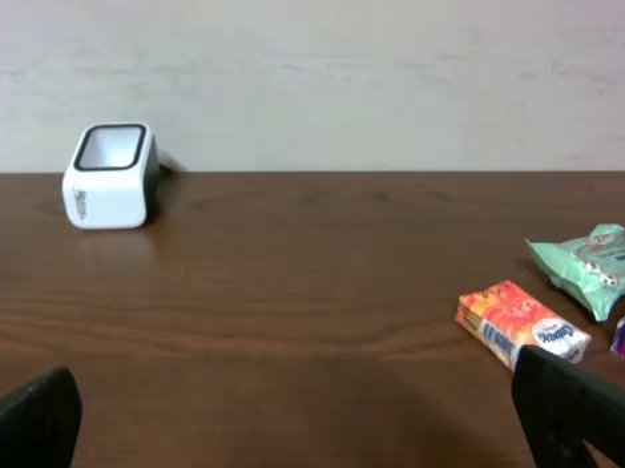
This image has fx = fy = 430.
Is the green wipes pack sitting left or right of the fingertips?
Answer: right
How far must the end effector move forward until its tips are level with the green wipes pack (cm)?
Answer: 24.1
